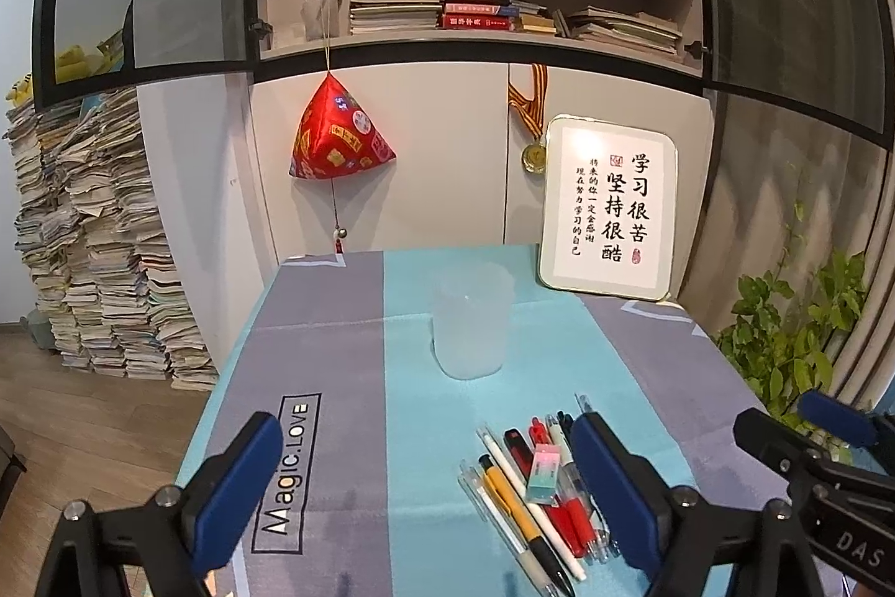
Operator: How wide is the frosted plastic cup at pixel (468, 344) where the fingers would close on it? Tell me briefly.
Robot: 7.0 cm wide.
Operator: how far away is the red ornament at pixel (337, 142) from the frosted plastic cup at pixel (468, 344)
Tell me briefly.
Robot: Around 42.2 cm.
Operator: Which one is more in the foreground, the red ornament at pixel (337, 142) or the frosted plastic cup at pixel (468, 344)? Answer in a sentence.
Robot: It looks like the frosted plastic cup is nearer.
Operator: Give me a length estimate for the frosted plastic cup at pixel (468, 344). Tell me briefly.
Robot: close to 11.0 cm
